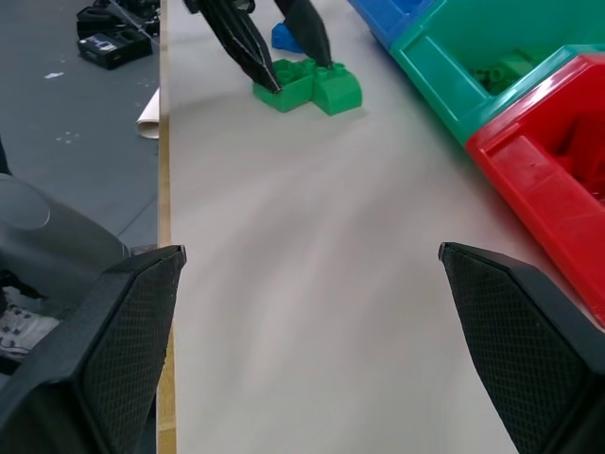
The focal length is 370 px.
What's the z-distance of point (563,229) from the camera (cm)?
About 16.5 centimeters.
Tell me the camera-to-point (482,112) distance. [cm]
Roughly 20.8 centimeters.
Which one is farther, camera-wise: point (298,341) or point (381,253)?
Point (381,253) sits farther back.
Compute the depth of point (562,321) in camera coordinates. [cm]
About 6.2 centimeters.
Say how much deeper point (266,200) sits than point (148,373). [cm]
About 12.9 centimeters further away.
